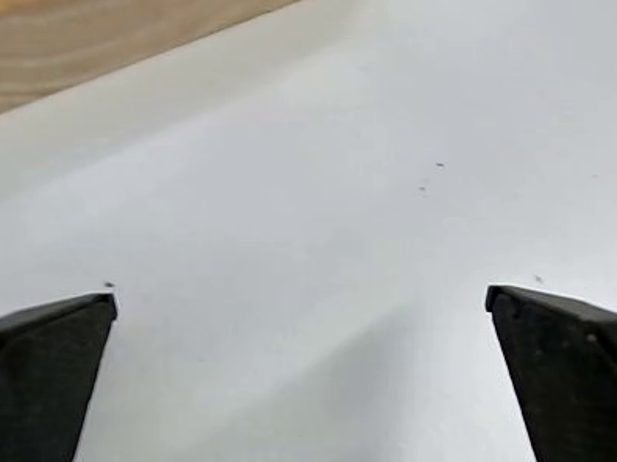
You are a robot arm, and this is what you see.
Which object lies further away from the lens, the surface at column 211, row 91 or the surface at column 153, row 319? the surface at column 211, row 91
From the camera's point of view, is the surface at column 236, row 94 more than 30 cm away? no
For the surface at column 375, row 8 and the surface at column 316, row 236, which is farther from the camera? the surface at column 375, row 8
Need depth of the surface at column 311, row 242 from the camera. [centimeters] 13.3 cm
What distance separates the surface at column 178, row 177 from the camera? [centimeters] 13.3 cm
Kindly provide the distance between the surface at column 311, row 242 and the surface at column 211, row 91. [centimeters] 5.7 cm
